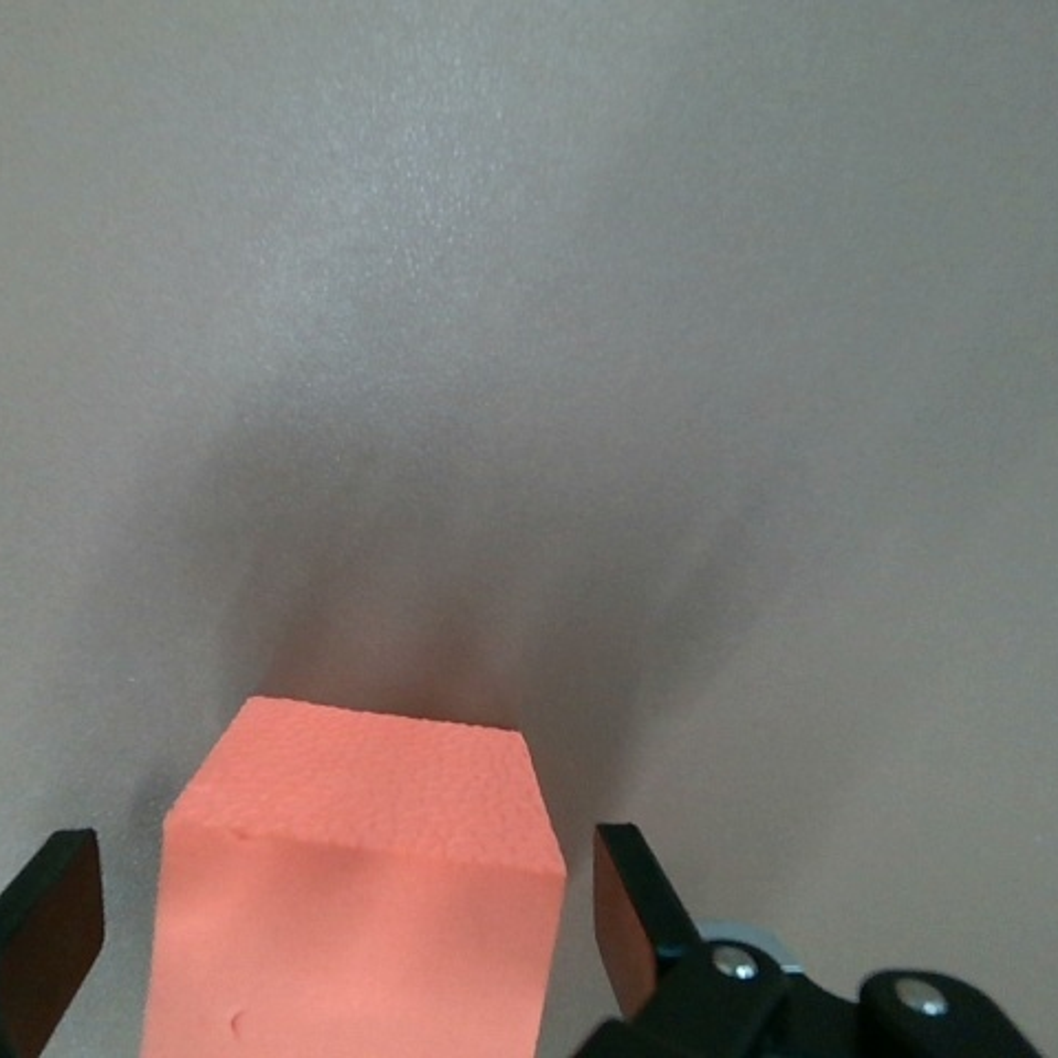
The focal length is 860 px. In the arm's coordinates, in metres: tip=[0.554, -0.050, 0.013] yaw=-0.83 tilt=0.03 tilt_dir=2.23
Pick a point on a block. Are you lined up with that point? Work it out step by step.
Block: at (362, 880)
Going straight down, the gripper lands at: (347, 842)
Gap right in the picture ~ 0.006 m
Gap up in the picture ~ 0.012 m (measured in the arm's xy plane; from this camera angle, the point appears below the landing spot)
Picture right, in the arm's axes = (cos(yaw), sin(yaw)) = (cos(-0.83), sin(-0.83)) = (0.675, -0.738)
Picture up, in the arm's axes = (-sin(yaw), cos(yaw)) = (0.738, 0.675)
Move = gap right * picture right + gap up * picture up = 0.006 * (0.675, -0.738) + 0.012 * (0.738, 0.675) = (0.013, 0.004) m
New position = tip + move = (0.554, -0.050) + (0.013, 0.004) = (0.567, -0.046) m
Distance to move = sqrt(0.013**2 + 0.004**2) = 0.014 m
Lined up (within 0.02 m)? 0.014 < 0.02, so yes
